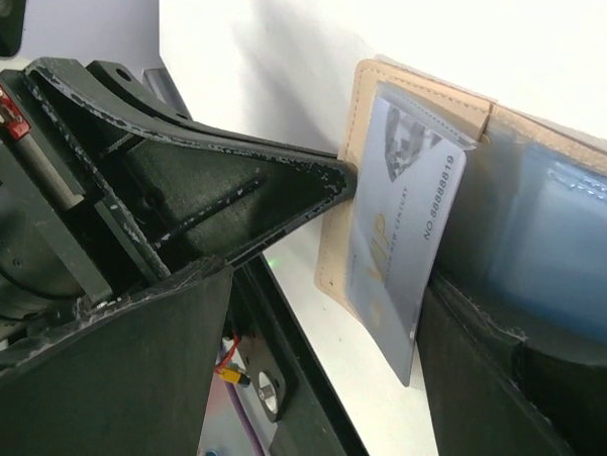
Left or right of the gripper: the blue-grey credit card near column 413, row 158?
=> right
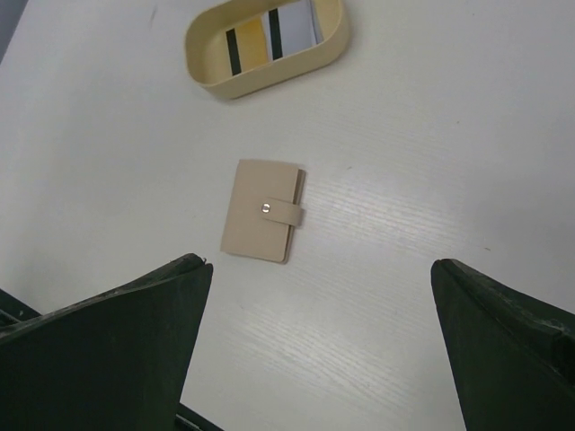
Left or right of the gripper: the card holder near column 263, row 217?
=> left
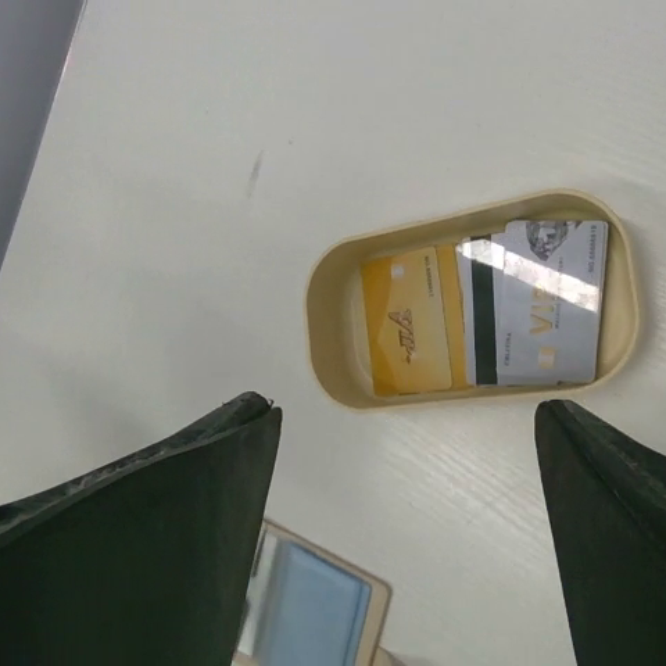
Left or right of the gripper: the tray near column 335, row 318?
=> left
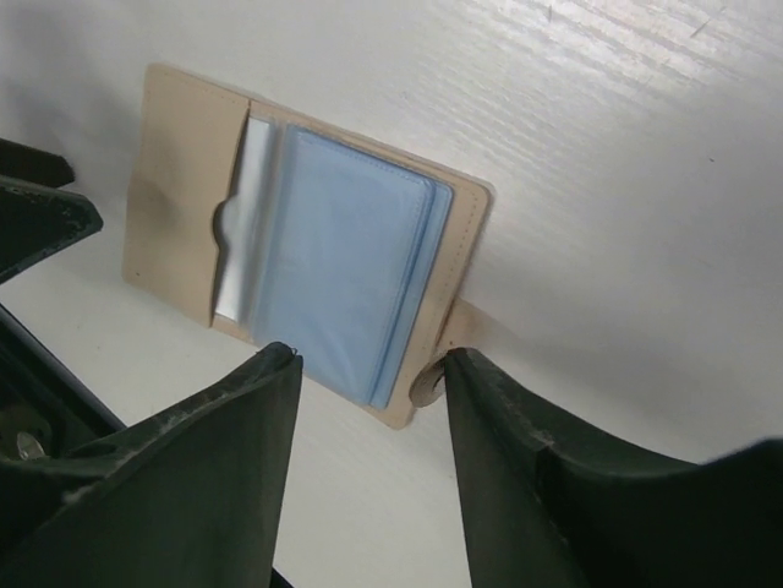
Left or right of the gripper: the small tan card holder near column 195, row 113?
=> left
